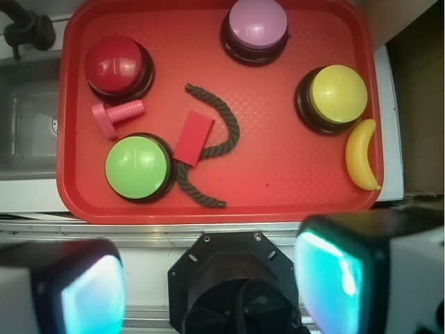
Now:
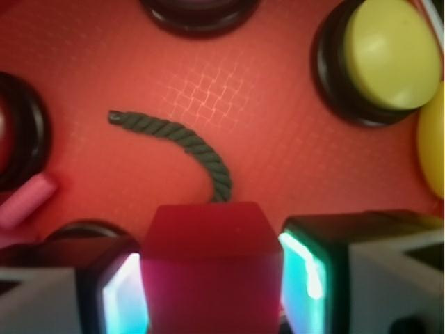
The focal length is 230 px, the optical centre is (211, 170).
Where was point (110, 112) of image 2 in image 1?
[187, 84]
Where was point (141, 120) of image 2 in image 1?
[202, 91]
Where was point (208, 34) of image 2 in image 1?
[248, 64]
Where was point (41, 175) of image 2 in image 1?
[140, 100]
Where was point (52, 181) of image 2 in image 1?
[144, 106]
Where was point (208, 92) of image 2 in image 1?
[240, 90]
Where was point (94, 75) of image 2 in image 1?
[186, 64]
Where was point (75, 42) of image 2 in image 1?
[182, 45]
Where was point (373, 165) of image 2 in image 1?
[318, 155]
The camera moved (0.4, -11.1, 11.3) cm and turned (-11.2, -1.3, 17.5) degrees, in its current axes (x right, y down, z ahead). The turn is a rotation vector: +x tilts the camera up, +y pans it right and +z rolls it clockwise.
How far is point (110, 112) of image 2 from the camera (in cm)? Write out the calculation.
In image 1: (187, 84)
Lens distortion: small
Without the rotation = (187, 84) rotated by (11.2, 1.3, -17.5) degrees = (156, 41)
Shift in y = 41 - 112 = -71 px
Pixels from centre = 41 - 170 = -129 px
Depth = (focal length · move down - pixels from centre · move ahead) / shift = (230 · (-11.1) - (-129) · 11.3) / (-71) = (-2553 - (-1457.7)) / (-71) = -1095.3 / (-71) = 15.4 cm
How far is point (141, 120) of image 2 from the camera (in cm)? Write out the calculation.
In image 1: (202, 91)
Lens distortion: small
Without the rotation = (202, 91) rotated by (11.2, 1.3, -17.5) degrees = (174, 44)
Shift in y = 44 - 120 = -76 px
Pixels from centre = 44 - 170 = -126 px
Depth = (focal length · move down - pixels from centre · move ahead) / shift = (230 · (-11.1) - (-126) · 11.3) / (-76) = (-2553 - (-1423.8)) / (-76) = -1129.2 / (-76) = 14.9 cm
